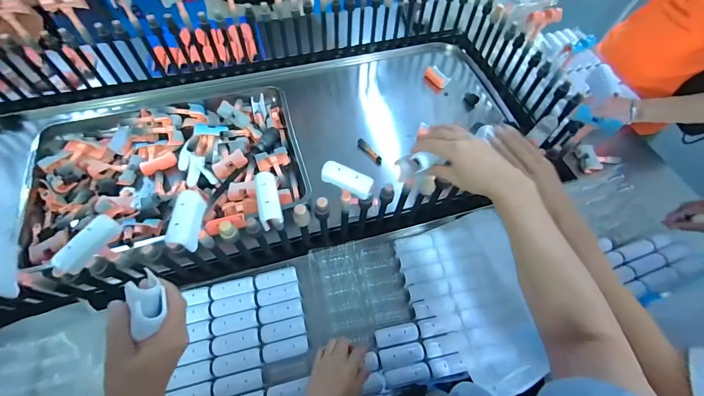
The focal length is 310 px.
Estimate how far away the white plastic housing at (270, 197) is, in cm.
44.4
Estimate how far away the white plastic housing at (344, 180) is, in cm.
46.0
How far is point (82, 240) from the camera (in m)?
0.39
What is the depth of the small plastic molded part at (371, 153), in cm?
80.8
